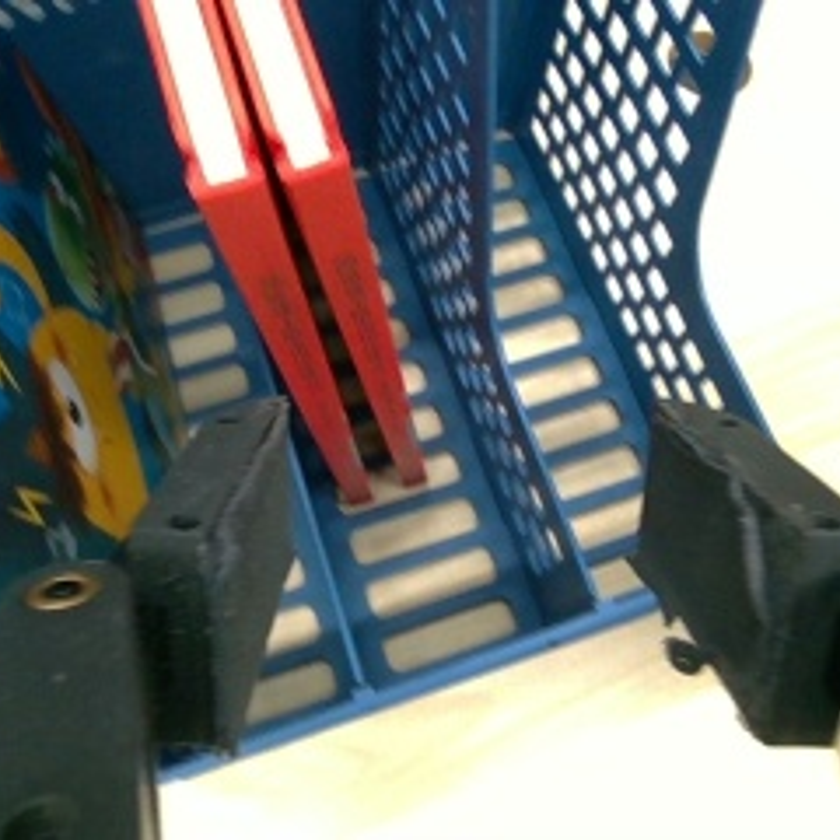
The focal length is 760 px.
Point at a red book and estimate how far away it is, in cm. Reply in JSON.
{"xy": [229, 183], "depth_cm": 11.4}
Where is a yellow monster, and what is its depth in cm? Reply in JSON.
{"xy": [82, 446], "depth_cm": 22.5}
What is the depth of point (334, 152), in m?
0.117
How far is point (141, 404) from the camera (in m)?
0.295
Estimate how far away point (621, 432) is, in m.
0.360
